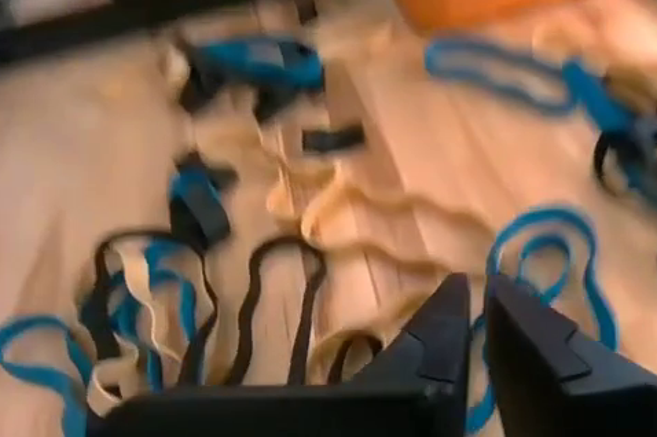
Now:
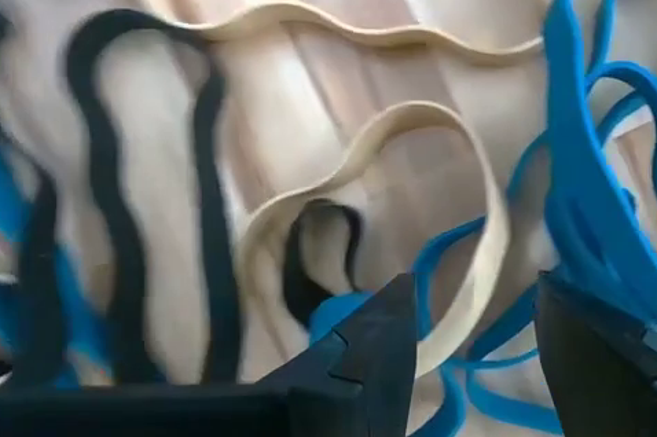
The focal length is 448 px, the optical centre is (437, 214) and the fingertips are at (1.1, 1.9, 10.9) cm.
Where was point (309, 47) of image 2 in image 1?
[373, 262]
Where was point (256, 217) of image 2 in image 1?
[324, 340]
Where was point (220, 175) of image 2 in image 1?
[312, 318]
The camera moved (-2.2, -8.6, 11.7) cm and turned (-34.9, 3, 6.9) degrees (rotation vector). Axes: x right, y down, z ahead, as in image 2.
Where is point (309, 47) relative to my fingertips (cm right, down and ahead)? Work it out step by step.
In image 1: (373, 262)
Lens distortion: small
Corrected for the turn = (373, 262) rotated by (34.9, -3, -6.9) degrees = (327, -22)
Disparity in y = -22 - 47 = -69 px
Pixels from centre = -22 - 214 = -236 px
Depth = (focal length · move down - pixels from centre · move ahead) / disparity = (448 · (-8.6) - (-236) · 11.7) / (-69) = (-3852.8 - (-2761.2)) / (-69) = -1091.6 / (-69) = 15.8 cm
Right of the camera = (x - centre x) · depth / focal length = (309 - 437) · 15.8 / 448 = -4.5 cm
Down from the camera = (y - centre y) · depth / focal length = (47 - 214) · 15.8 / 448 = -5.9 cm
From the fingertips = (right, down, depth) - fingertips = (-4.5, -5.9, 15.8) - (1.1, 1.9, 10.9) = (-5.6, -7.8, 4.9) cm
Would the fingertips close on that exact spot? no
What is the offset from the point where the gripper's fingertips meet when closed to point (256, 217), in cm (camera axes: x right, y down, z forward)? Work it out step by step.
In image 1: (324, 340)
Lens distortion: small
Corrected for the turn = (324, 340) rotated by (34.9, -3, -6.9) degrees = (296, 74)
Disparity in y = 74 - 217 = -143 px
Pixels from centre = 74 - 214 = -140 px
Depth = (focal length · move down - pixels from centre · move ahead) / disparity = (448 · (-8.6) - (-140) · 11.7) / (-143) = (-3852.8 - (-1638)) / (-143) = -2214.8 / (-143) = 15.5 cm
Right of the camera = (x - centre x) · depth / focal length = (256 - 437) · 15.5 / 448 = -6.3 cm
Down from the camera = (y - centre y) · depth / focal length = (217 - 214) · 15.5 / 448 = 0.1 cm
From the fingertips = (right, down, depth) - fingertips = (-6.3, 0.1, 15.5) - (1.1, 1.9, 10.9) = (-7.4, -1.8, 4.6) cm
Would the fingertips close on that exact spot? no
